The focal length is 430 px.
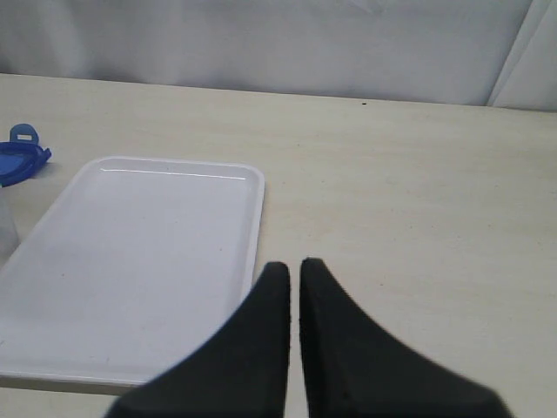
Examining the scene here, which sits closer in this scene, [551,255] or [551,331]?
[551,331]

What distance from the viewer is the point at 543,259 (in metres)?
0.419

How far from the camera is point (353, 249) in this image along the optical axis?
417mm

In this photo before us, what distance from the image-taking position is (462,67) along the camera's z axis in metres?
0.671

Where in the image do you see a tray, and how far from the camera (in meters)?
(148, 261), 0.388 meters

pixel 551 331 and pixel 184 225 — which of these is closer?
pixel 551 331

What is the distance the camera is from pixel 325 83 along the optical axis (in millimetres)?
708

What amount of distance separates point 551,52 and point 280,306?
718 mm

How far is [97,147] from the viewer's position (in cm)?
54.9

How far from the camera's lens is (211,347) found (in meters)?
0.073

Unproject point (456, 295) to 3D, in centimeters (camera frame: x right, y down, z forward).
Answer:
(15.5, 9.1, 37.6)

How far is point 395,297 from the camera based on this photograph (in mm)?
370

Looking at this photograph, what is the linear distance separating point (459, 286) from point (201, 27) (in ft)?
1.717

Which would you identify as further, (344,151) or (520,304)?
(344,151)

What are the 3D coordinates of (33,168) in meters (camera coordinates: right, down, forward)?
(-0.276, -0.025, 0.490)

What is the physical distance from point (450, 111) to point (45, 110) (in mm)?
618

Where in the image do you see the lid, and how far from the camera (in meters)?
(19, 158), 0.496 meters

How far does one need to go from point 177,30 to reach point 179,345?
1.697ft

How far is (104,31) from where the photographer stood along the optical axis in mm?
692
